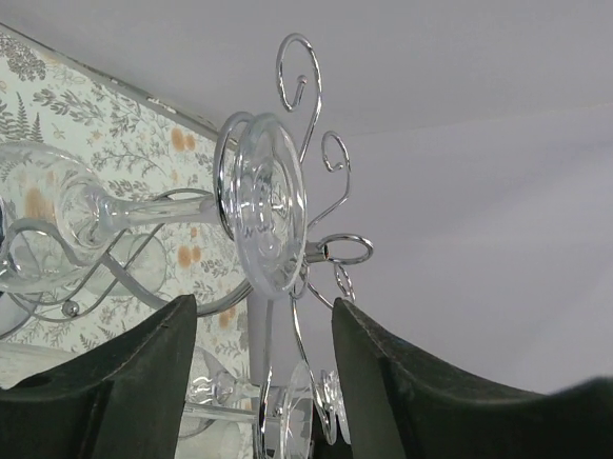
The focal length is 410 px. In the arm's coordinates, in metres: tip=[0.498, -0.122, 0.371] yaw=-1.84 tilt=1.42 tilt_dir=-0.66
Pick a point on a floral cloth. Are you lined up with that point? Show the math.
Floral cloth: pixel (3, 90)
Where the gripper would land, going straight down: left of the picture
Offset right in the picture ~ 0.093 m
Offset up in the picture ~ 0.256 m
Picture right, in the arm's axes = (cos(yaw), sin(yaw)) = (cos(-1.84), sin(-1.84)) = (-0.266, -0.964)
Picture up, in the arm's axes = (-sin(yaw), cos(yaw)) = (0.964, -0.266)
Move = offset right * picture right + offset up * picture up = 0.093 * (-0.266, -0.964) + 0.256 * (0.964, -0.266) = (0.222, -0.158) m
Target = tip + move = (0.498, -0.122) + (0.222, -0.158) = (0.720, -0.280) m
Length of the move = sqrt(0.222**2 + (-0.158)**2) = 0.272 m
Lined up (within 0.02 m)? 0.272 >= 0.02, so no
